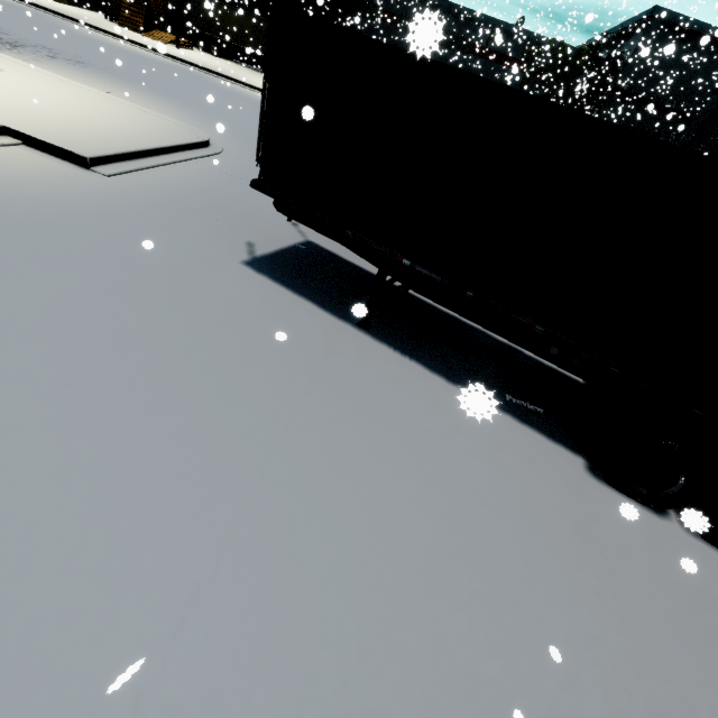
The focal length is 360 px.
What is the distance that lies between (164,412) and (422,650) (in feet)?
10.8

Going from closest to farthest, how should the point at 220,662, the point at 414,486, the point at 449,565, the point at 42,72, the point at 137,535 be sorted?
1. the point at 220,662
2. the point at 137,535
3. the point at 449,565
4. the point at 414,486
5. the point at 42,72

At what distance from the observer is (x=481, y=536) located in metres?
3.79

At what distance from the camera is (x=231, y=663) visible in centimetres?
251

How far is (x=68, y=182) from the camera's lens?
7148 millimetres

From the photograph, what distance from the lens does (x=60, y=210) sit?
20.6 feet

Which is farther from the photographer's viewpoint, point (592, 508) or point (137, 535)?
point (592, 508)

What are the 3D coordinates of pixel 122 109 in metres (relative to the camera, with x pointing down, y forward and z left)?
(-7.75, 11.15, 7.33)

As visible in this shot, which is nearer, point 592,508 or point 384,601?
point 384,601

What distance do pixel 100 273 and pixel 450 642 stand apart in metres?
6.27

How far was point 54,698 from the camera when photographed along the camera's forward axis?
85.3 inches

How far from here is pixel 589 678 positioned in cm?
306

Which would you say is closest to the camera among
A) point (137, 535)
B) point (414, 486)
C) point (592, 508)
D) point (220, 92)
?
point (137, 535)

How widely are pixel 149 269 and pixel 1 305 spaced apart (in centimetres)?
187

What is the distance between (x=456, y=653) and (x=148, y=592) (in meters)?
2.46

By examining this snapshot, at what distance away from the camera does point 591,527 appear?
428cm

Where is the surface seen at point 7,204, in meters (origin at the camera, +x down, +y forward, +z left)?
(-2.56, 5.95, 5.83)

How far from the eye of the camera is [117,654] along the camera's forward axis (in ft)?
7.80

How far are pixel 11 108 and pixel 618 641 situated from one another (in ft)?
48.3

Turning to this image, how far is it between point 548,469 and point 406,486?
217 centimetres

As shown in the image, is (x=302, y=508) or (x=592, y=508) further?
(x=592, y=508)

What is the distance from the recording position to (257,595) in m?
2.85

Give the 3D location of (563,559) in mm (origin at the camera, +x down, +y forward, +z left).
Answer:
(2152, 3857, -2200)
